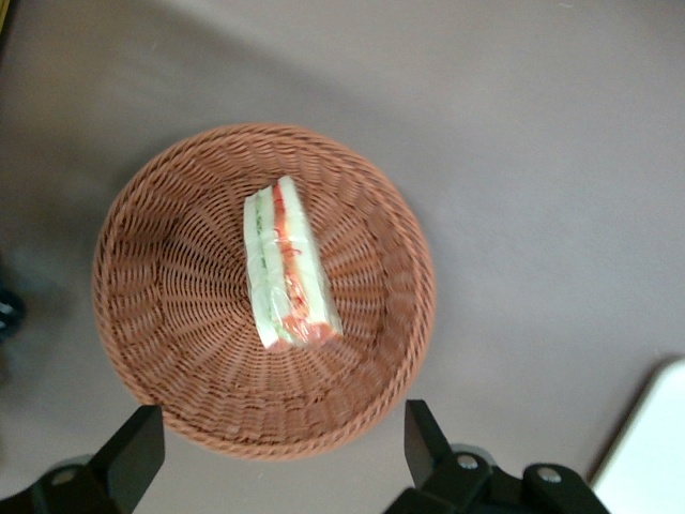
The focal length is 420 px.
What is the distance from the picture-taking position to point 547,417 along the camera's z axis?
42.0cm

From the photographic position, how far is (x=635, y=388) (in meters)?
0.41

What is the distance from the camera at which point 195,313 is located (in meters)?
0.39

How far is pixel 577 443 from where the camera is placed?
42.4cm

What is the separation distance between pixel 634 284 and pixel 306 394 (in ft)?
1.10

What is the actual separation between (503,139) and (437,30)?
0.371 ft

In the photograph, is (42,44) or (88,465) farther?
(42,44)

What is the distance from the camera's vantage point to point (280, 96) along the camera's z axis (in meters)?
0.38

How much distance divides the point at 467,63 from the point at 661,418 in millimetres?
396

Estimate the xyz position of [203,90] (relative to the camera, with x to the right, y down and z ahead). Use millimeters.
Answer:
(-129, -156, 375)

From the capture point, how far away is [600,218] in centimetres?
38.8

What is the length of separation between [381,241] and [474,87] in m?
0.16

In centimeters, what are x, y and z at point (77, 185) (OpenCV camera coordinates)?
(-25.4, -7.3, 39.0)

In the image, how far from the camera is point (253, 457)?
0.37m

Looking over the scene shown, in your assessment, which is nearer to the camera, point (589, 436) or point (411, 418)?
point (411, 418)

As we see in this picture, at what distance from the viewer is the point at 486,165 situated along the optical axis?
1.252ft

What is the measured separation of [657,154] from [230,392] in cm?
45.9

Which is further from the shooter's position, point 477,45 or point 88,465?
point 477,45

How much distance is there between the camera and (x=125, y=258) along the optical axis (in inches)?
14.20

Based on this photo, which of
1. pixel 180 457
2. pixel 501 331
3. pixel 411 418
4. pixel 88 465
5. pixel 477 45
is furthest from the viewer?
pixel 180 457

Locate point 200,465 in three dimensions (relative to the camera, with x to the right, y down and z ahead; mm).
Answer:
(-152, 213, 434)

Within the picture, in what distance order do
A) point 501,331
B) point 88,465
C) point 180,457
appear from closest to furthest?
point 88,465, point 501,331, point 180,457

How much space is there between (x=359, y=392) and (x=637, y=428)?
0.945 ft
